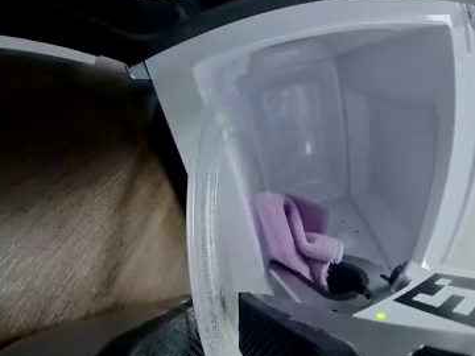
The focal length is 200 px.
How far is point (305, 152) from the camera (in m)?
0.375
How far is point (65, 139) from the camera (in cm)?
7.6
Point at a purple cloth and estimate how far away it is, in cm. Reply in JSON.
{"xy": [293, 226], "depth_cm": 18.5}
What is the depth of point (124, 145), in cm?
11.6
